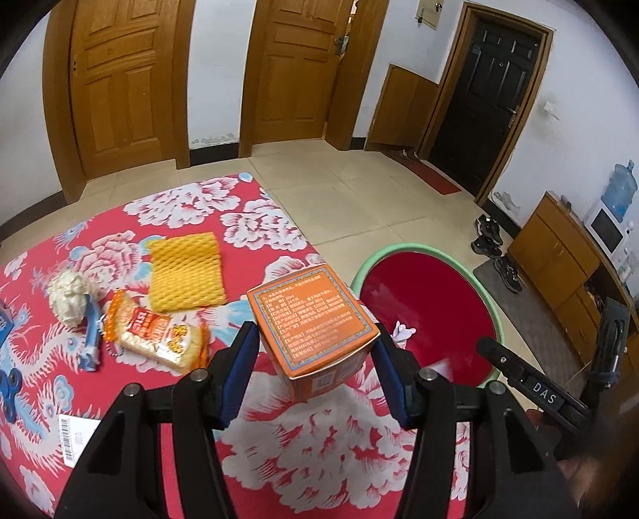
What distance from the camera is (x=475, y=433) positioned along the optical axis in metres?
0.055

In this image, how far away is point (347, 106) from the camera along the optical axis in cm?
174.4

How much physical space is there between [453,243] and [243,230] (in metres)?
1.432

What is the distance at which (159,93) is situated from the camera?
105.0cm

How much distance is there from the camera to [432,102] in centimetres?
190.7

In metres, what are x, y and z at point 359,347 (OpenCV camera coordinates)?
(0.018, 0.035, 0.097)

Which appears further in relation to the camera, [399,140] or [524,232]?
[399,140]

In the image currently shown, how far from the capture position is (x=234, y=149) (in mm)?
1520

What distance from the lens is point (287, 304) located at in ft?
0.351

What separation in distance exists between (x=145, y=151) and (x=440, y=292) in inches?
75.11

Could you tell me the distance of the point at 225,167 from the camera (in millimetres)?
1477

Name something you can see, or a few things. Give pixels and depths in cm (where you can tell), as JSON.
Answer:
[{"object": "orange box", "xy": [314, 323], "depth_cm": 10.1}, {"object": "crumpled white tissue", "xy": [70, 296]}, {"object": "white label", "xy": [76, 439]}, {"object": "red floral cloth", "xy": [280, 459], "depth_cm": 13.7}, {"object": "snack packet", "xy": [156, 333], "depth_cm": 15.7}, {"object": "blue wrapper", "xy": [92, 339]}]

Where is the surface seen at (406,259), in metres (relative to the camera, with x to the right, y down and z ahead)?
(0.141, -0.007, 0.369)

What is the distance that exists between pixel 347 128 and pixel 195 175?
1306 millimetres

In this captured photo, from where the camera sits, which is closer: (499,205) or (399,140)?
(499,205)

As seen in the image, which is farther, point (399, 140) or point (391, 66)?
point (399, 140)

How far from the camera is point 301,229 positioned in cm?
117.9

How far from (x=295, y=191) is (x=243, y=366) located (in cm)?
139.3
